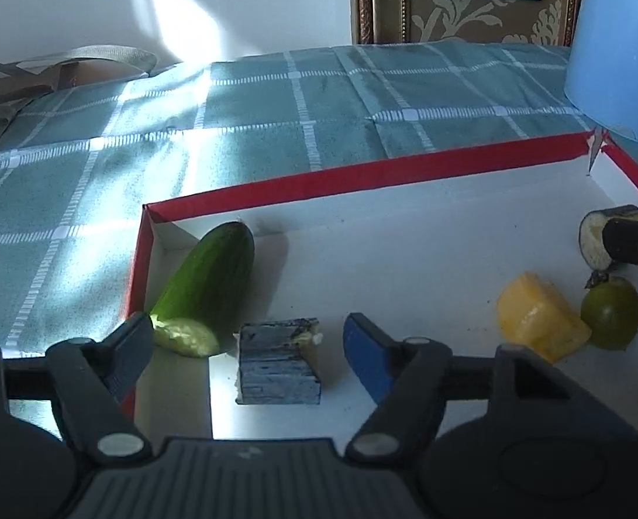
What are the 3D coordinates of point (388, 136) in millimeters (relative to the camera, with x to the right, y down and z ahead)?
(56, -94, 330)

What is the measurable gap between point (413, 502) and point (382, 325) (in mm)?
152

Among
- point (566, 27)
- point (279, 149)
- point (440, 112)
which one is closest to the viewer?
point (279, 149)

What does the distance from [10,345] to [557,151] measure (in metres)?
0.363

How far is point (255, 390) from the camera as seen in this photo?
158 millimetres

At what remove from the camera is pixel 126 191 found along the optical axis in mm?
288

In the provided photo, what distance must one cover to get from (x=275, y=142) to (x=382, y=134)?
8.5cm

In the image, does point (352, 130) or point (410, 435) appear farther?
point (352, 130)

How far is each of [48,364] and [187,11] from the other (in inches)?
24.35

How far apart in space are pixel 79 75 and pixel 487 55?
549 mm

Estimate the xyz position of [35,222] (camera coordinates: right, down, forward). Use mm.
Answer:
(-204, -24, 267)

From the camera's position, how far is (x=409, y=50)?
472 millimetres

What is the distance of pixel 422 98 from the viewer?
0.375 metres

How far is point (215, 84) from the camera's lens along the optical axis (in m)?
0.407

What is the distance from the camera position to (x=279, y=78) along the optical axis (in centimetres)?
41.2

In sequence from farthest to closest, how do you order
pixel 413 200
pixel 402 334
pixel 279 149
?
pixel 279 149
pixel 413 200
pixel 402 334

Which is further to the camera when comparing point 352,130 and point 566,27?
point 566,27

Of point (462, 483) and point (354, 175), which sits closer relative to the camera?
point (462, 483)

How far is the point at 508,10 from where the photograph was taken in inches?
20.87

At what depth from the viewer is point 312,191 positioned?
0.244 metres

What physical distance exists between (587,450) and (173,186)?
0.288 meters

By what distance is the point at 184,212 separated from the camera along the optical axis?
23.3cm

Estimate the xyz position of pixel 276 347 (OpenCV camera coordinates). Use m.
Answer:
(-0.015, 0.032, 0.158)
